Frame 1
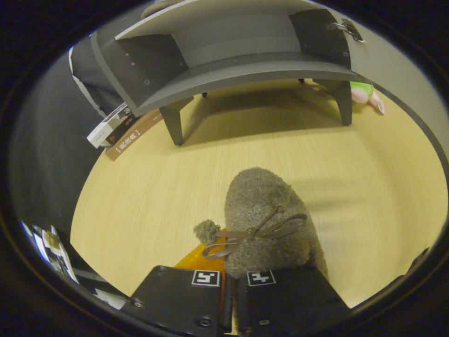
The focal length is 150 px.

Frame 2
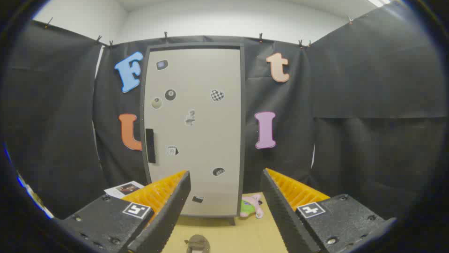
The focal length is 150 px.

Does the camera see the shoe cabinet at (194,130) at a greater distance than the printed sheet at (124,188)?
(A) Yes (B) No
(B) No
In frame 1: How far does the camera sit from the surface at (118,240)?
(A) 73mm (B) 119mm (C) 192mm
(C) 192mm
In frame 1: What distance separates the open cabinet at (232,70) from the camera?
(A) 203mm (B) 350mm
(A) 203mm
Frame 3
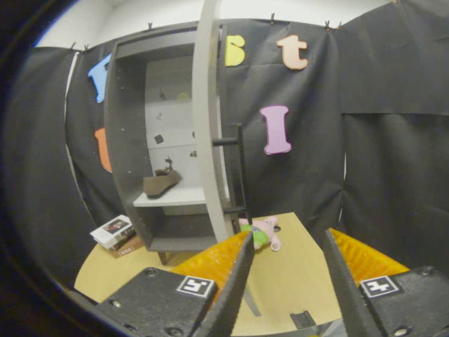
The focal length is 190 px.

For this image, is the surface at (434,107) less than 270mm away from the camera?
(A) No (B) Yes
(A) No
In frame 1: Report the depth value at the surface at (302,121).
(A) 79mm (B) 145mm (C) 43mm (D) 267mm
(D) 267mm
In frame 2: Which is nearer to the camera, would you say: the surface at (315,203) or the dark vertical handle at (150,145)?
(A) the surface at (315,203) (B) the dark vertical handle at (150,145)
(A) the surface at (315,203)
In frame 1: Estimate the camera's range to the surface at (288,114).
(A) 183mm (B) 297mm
(B) 297mm
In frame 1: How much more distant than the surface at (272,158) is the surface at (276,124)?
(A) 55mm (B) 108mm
(A) 55mm
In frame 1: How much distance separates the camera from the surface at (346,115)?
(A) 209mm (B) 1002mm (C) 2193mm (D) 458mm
(A) 209mm
